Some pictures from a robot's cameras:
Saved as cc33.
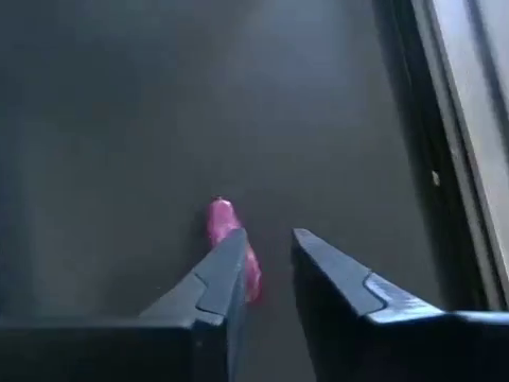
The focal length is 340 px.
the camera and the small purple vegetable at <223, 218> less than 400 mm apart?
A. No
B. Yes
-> B.
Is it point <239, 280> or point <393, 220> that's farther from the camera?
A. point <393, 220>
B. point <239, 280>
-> A.
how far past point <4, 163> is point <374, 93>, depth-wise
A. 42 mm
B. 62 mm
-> B.
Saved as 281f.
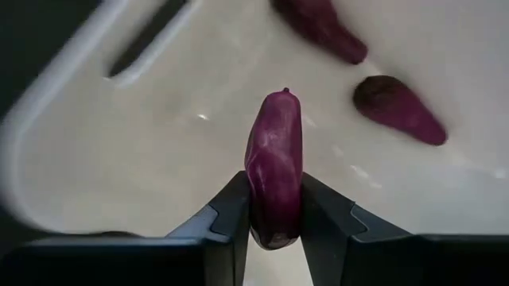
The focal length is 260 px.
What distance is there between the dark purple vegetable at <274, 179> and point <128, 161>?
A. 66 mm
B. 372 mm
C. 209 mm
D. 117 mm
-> D.
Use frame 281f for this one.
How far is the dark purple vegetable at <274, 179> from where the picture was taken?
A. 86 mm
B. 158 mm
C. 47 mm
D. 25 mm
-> A.
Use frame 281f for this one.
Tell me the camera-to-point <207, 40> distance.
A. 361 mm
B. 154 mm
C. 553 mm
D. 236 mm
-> B.
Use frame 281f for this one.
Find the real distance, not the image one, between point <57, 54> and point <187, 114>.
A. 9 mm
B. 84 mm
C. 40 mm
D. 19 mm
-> B.
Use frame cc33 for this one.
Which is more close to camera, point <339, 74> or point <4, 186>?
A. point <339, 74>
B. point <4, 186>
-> B.
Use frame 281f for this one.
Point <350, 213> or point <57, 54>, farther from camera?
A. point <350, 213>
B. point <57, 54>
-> B.
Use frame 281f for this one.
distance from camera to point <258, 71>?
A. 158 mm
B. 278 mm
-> A.
